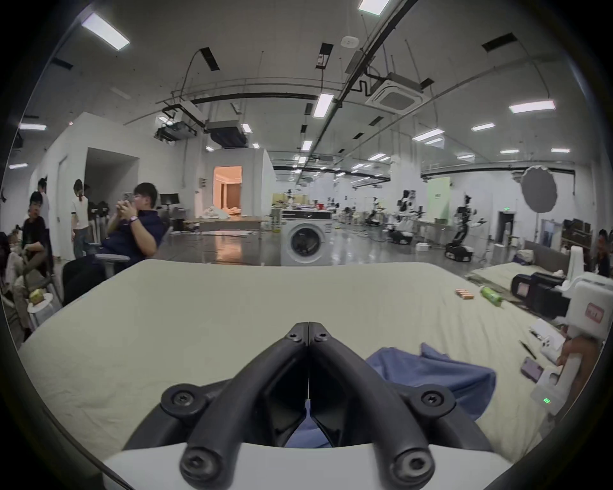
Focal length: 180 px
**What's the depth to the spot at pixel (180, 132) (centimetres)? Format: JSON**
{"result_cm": 420.4}

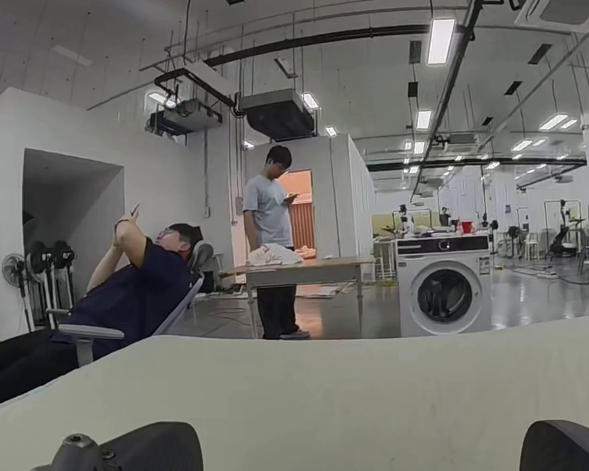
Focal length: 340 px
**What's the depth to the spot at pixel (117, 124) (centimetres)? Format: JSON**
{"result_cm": 519.5}

